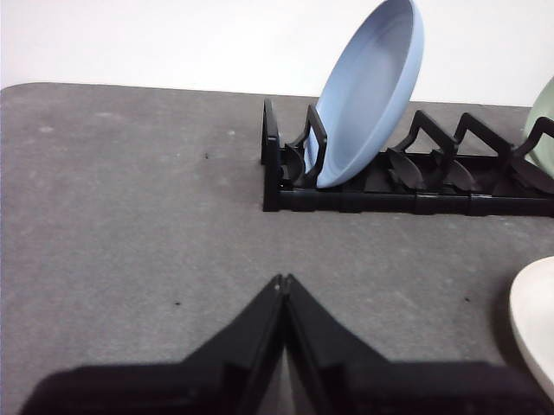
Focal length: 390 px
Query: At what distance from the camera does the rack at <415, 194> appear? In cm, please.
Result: 40.7
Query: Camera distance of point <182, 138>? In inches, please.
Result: 20.7
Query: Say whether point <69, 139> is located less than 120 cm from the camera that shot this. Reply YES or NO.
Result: YES
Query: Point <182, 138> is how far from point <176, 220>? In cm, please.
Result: 19.1
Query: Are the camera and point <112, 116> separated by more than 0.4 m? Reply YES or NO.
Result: YES
